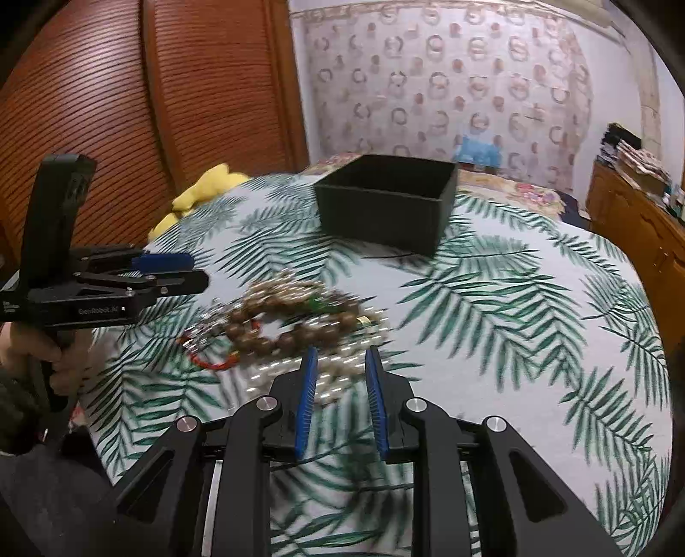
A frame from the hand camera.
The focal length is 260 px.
<question>If I drew a straight line from the surface at (x=150, y=404) to the surface at (x=394, y=331), how long would it be? Answer in a sentence.</question>
<answer>The distance is about 18.9 centimetres.</answer>
<question>So how far away from us is the surface at (x=174, y=399) in this picture? Tell me briefly.</question>
<answer>About 14.9 centimetres from the camera.</answer>
<question>How much further from the camera does the surface at (x=189, y=221) appear to be than the surface at (x=150, y=404)? Tell me briefly.</question>
<answer>Just about 23.6 centimetres.</answer>
<question>Find how much deeper the surface at (x=173, y=206) is than the surface at (x=470, y=303) in this image. Tell me briefly.</question>
<answer>About 43.9 centimetres further away.</answer>
<question>How much distance lies between the surface at (x=237, y=79) and the surface at (x=174, y=399), point to point? Answer in a sentence.</question>
<answer>It's about 128.4 centimetres.</answer>
<question>What is the direct line distance between the surface at (x=470, y=303) and the surface at (x=173, y=206)? Answer in a sentence.</question>
<answer>I'd say 77.2 centimetres.</answer>
<question>Which of the surface at (x=237, y=79) and the surface at (x=394, y=331) is at the greater distance from the camera? Answer in a sentence.</question>
<answer>It would be the surface at (x=237, y=79).</answer>
